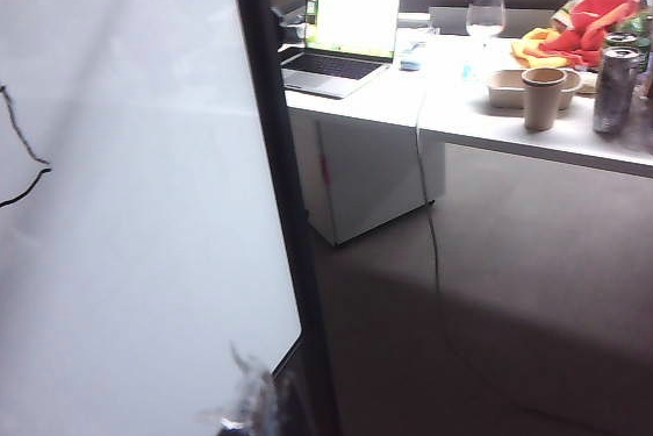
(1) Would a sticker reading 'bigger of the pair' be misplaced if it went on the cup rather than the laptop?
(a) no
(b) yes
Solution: b
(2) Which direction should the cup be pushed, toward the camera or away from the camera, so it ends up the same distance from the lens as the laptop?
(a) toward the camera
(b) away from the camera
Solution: b
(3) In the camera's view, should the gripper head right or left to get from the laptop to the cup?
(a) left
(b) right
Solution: b
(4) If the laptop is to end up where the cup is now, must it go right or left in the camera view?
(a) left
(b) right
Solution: b
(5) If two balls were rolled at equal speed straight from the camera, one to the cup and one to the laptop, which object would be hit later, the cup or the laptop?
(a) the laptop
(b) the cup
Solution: a
